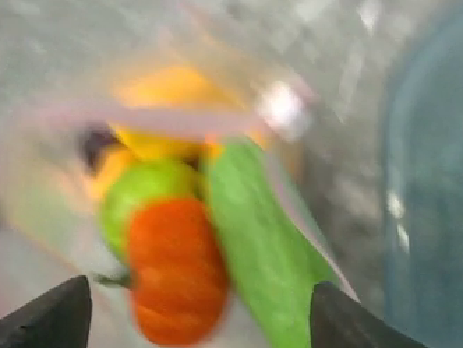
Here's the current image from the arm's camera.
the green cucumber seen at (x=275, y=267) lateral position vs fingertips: 3.2 centimeters right
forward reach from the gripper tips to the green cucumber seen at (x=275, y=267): 6.5 centimeters
